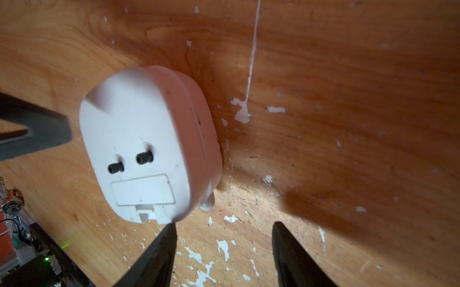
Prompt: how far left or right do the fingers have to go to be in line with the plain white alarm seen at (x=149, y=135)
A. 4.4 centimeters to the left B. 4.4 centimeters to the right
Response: A

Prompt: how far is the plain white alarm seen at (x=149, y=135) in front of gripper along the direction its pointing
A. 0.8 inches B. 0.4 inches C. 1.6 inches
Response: A

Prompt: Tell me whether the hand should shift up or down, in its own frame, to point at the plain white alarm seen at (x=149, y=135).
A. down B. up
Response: B

